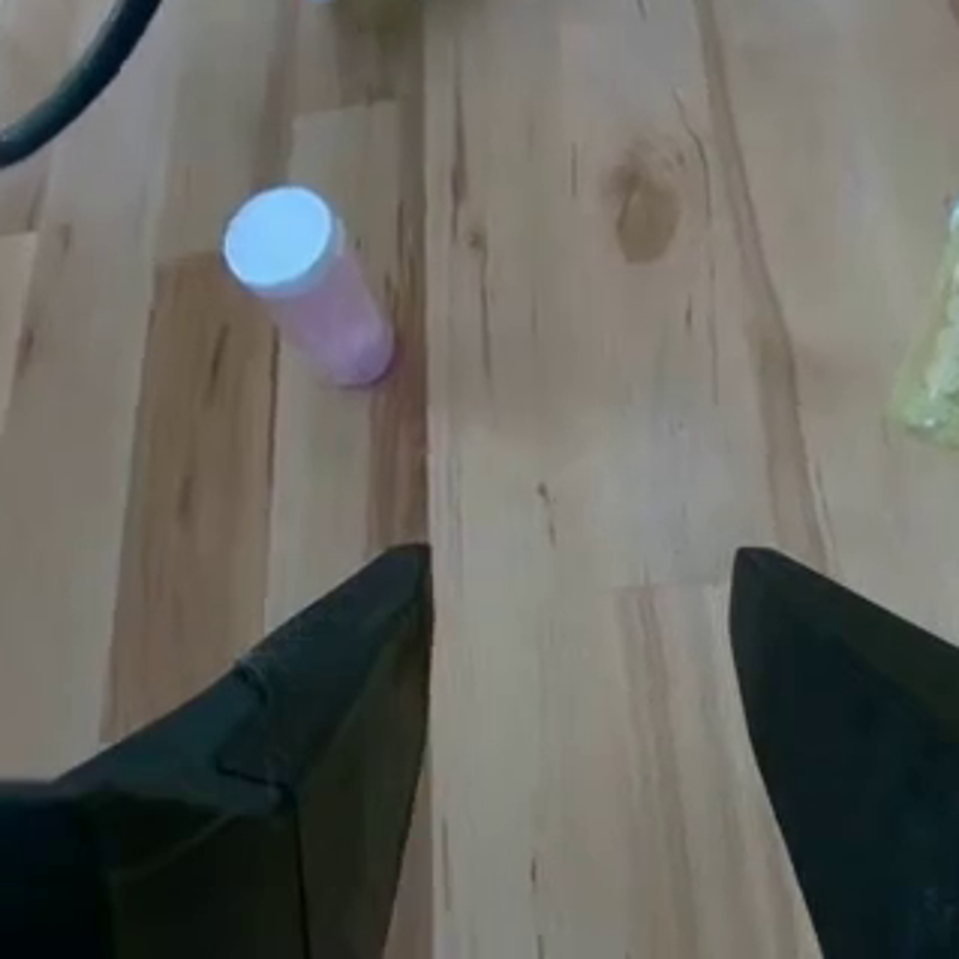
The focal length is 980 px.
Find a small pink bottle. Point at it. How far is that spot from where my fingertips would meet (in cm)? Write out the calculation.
Where the fingertips would meet: at (602, 596), depth ≈ 11.0 cm
Small pink bottle: at (287, 248), depth ≈ 22.1 cm
Ahead = object depth − fingertip depth = 22.1 − 11.0 = 11.1 cm
Right of the fingertips ≈ -6.1 cm
Down from the fingertips ≈ -5.9 cm
Total distance = √(ahead² + right² + down²) = √(11.1² + (-6.1)² + (-5.9)²) = 14.0 cm
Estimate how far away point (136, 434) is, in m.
0.279
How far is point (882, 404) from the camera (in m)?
0.244
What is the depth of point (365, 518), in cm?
25.6
